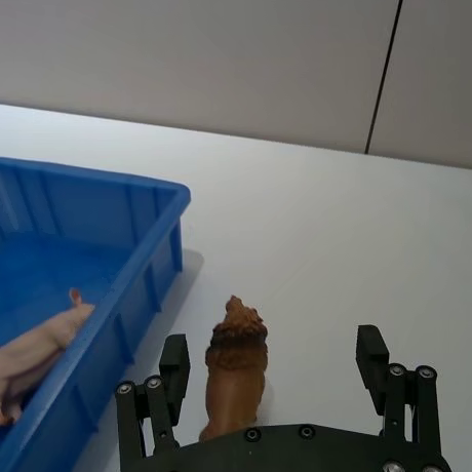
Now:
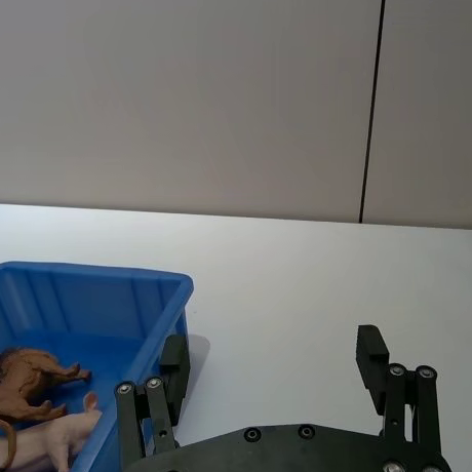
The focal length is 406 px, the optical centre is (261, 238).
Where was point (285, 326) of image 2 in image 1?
[281, 248]
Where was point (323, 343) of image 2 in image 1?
[318, 267]
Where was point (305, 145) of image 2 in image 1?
[317, 63]
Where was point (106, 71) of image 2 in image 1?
out of view
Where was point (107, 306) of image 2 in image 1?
[99, 212]
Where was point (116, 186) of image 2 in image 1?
[112, 92]
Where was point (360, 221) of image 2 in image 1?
[366, 151]
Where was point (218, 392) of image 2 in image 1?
[209, 305]
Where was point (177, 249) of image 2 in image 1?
[173, 164]
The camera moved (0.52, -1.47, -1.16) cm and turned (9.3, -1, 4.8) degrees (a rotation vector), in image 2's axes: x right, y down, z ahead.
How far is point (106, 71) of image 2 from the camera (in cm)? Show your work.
Same point in image 1: out of view, so can't triangulate
Depth ~ 52.0 cm
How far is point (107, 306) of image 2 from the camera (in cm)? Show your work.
Same point in image 1: (99, 212)
Lens distortion: small
Without the rotation = (99, 212) rotated by (-9.3, 1, -4.8) degrees = (107, 291)
Shift in y = 291 - 306 = -15 px
Pixels from centre = 291 - 238 = 53 px
Depth = (focal length * move down - pixels from centre * move ahead) / shift = (406 * (-1.47) - 53 * (-1.16)) / (-15) = (-596.82 - (-61.48)) / (-15) = -535.34 / (-15) = 35.7 cm
